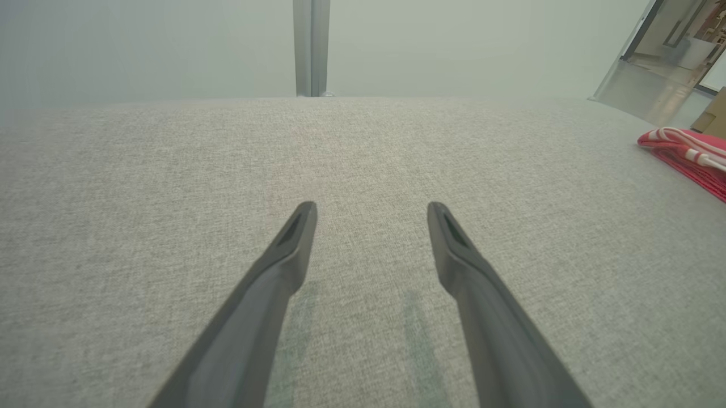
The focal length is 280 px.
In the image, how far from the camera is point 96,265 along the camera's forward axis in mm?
122

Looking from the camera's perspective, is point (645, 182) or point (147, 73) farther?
point (147, 73)

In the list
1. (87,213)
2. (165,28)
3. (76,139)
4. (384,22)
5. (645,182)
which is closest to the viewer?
(87,213)

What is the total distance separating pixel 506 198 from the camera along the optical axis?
0.195 metres

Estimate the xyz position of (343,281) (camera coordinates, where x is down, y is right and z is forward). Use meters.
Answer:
(0.042, -0.009, 0.132)

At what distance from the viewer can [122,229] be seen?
138 mm

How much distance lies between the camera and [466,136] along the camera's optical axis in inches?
10.40

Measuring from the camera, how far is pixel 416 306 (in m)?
0.128

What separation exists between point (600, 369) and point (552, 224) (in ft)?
0.293

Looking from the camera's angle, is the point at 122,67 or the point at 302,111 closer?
the point at 302,111

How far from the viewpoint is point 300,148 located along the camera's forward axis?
8.43 inches

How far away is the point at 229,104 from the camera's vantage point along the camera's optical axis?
0.905 feet

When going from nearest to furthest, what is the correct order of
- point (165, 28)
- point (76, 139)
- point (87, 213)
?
point (87, 213) < point (76, 139) < point (165, 28)

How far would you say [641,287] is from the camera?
15.3cm

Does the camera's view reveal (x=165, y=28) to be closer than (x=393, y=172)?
No

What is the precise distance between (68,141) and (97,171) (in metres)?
0.059

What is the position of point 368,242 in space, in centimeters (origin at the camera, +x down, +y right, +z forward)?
(2.6, 0.4, 15.1)

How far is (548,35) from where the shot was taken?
0.722m

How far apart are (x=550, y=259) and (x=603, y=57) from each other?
1040 mm

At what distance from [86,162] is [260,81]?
1.473 feet

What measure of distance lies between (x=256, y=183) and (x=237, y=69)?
0.470 metres

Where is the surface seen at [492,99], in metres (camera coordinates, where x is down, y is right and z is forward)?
(-0.135, 0.185, 0.388)

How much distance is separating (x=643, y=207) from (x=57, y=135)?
1.527 feet
